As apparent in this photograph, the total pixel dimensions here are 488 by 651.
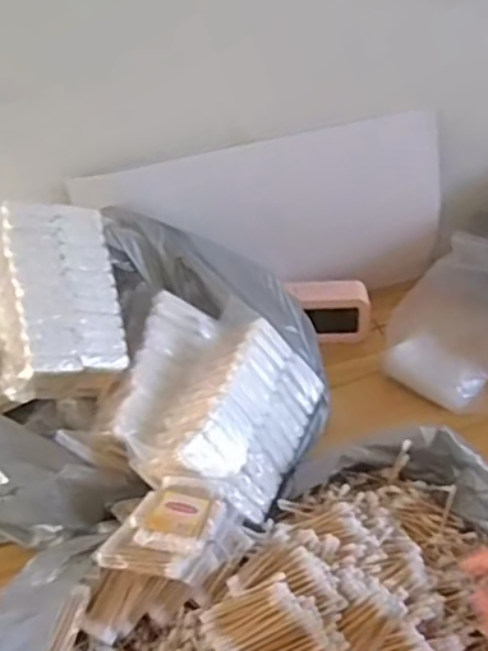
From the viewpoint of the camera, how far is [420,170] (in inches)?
41.48

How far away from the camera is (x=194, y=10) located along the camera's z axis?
1.133m

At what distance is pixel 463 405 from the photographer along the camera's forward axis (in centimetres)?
90.4

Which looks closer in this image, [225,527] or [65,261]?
[225,527]

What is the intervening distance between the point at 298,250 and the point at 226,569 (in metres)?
0.649

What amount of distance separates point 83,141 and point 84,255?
447mm

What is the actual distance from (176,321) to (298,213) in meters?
0.403

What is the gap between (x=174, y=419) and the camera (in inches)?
27.97

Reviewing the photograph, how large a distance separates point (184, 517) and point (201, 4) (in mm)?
850

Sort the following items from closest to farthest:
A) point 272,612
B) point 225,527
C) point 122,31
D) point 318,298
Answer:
1. point 272,612
2. point 225,527
3. point 318,298
4. point 122,31

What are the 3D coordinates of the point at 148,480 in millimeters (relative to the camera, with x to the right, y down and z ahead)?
(-89, 146, 667)

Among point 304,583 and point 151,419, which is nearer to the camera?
point 304,583

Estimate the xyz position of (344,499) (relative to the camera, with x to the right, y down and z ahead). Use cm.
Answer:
(9.5, 16.5, 67.8)

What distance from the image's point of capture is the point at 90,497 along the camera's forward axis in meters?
0.679

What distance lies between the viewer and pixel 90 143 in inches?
46.48

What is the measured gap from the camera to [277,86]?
1.221m

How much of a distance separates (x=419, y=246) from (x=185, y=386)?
0.523 m

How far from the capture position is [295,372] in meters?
0.772

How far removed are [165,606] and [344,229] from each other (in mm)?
696

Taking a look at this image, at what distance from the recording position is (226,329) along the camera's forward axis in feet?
2.758

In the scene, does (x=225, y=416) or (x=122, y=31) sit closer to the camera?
(x=225, y=416)

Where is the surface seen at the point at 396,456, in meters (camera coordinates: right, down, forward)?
(0.145, 0.125, 0.685)

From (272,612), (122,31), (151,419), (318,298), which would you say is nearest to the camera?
(272,612)
